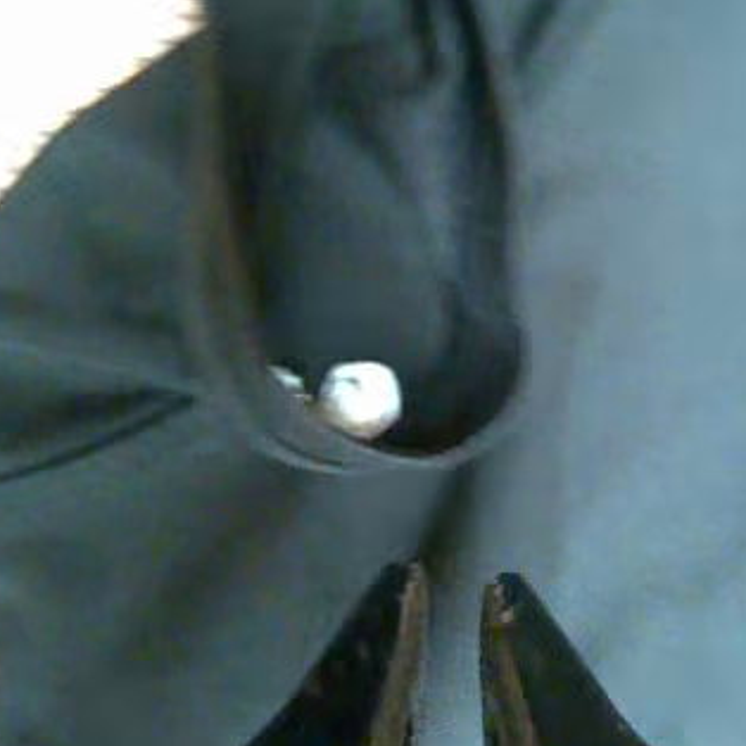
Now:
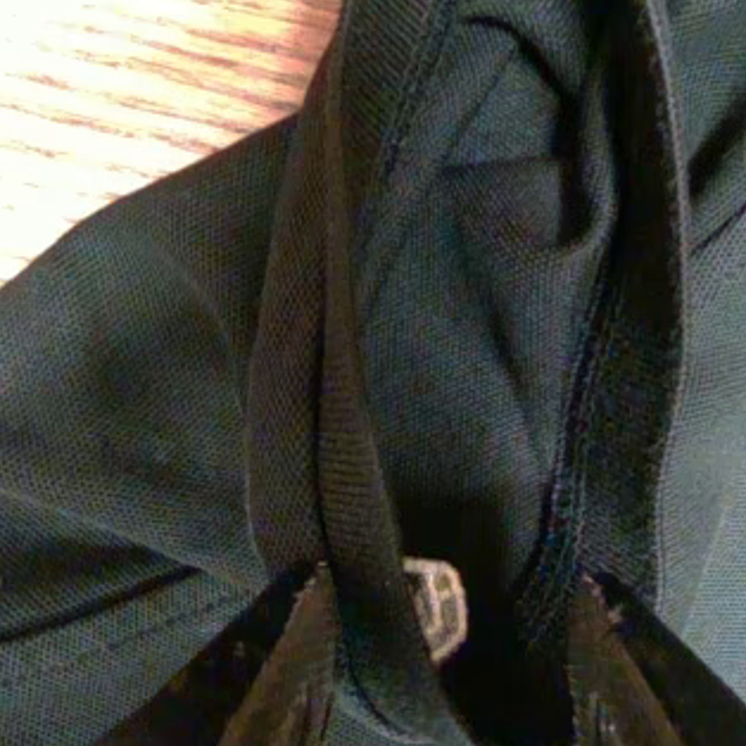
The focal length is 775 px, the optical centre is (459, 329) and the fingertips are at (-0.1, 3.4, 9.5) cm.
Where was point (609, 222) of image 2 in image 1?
[460, 71]
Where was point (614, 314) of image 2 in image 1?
[472, 141]
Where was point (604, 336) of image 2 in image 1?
[463, 157]
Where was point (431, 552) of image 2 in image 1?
[362, 356]
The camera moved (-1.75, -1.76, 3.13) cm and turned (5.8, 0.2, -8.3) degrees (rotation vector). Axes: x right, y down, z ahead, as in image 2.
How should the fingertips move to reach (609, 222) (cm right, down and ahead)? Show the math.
Same point in image 1: (460, 71)
Lens distortion: small
Corrected for the turn = (460, 71) rotated by (-5.8, -0.2, 8.3) degrees = (488, 158)
Parallax in x = 488 - 609 = -121 px
Pixels from centre = 488 - 459 = 29 px
Depth = (focal length * move right - pixels from centre * move ahead) / parallax = (775 * (-1.75) - 29 * 3.13) / (-121) = (-1356.25 - 90.77) / (-121) = -1447.02 / (-121) = 12.0 cm
Right of the camera = (x - centre x) * depth / focal length = (609 - 459) * 12.0 / 775 = 2.3 cm
Down from the camera = (y - centre y) * depth / focal length = (222 - 329) * 12.0 / 775 = -1.7 cm
From the fingertips = (right, down, depth) - fingertips = (2.3, -1.7, 12.0) - (-0.1, 3.4, 9.5) = (2.4, -5.1, 2.5) cm
Between the fingers? no
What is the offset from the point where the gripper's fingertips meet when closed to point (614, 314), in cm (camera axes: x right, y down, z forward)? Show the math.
Same point in image 1: (472, 141)
Lens distortion: small
Corrected for the turn = (472, 141) rotated by (-5.8, -0.2, 8.3) degrees = (490, 226)
Parallax in x = 490 - 614 = -124 px
Pixels from centre = 490 - 459 = 31 px
Depth = (focal length * move right - pixels from centre * move ahead) / parallax = (775 * (-1.75) - 31 * 3.13) / (-124) = (-1356.25 - 97.03) / (-124) = -1453.28 / (-124) = 11.7 cm
Right of the camera = (x - centre x) * depth / focal length = (614 - 459) * 11.7 / 775 = 2.3 cm
Down from the camera = (y - centre y) * depth / focal length = (314 - 329) * 11.7 / 775 = -0.2 cm
From the fingertips = (right, down, depth) - fingertips = (2.3, -0.2, 11.7) - (-0.1, 3.4, 9.5) = (2.4, -3.6, 2.2) cm
Between the fingers? no
